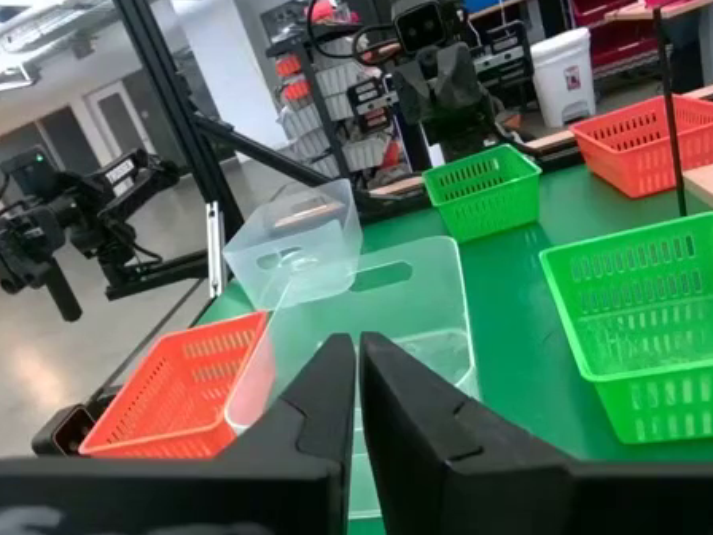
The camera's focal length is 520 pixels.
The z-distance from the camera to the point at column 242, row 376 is 0.317 metres.
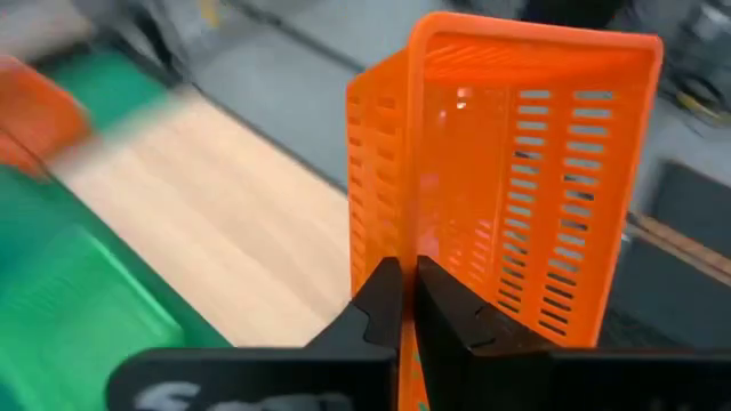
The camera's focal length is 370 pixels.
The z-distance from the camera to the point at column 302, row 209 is 0.427 metres.
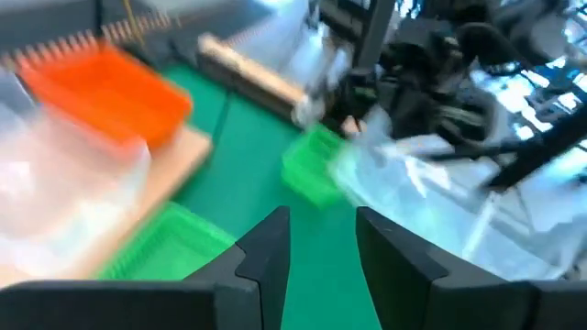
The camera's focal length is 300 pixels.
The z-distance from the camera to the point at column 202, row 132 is 0.531 metres.
